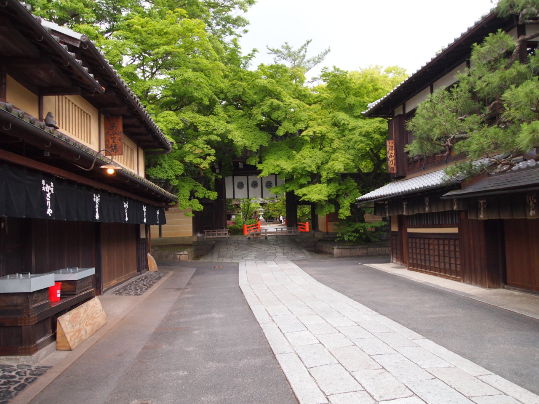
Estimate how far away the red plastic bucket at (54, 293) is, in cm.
576.2
